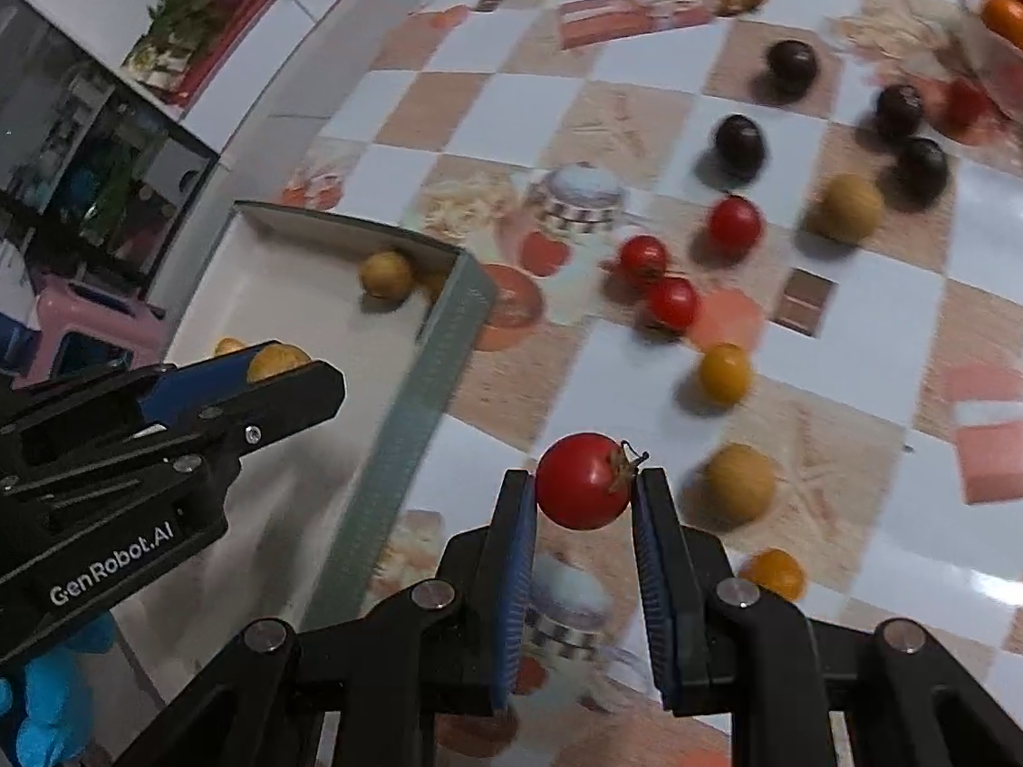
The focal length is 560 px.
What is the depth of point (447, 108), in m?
0.314
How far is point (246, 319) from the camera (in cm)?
30.9
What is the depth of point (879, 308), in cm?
19.2
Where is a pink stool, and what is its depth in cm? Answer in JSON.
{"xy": [119, 328], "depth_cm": 104.5}
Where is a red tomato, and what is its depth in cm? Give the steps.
Location: (732, 226)
Edges: (714, 205), (754, 245)
Size in pixels = sqrt((754 - 714)^2 + (245 - 205)^2) = 57 px
True size: about 2.2 cm
Distance from the camera = focal length * true size / size in pixels = 560 * 2.2 / 57 = 21.6 cm
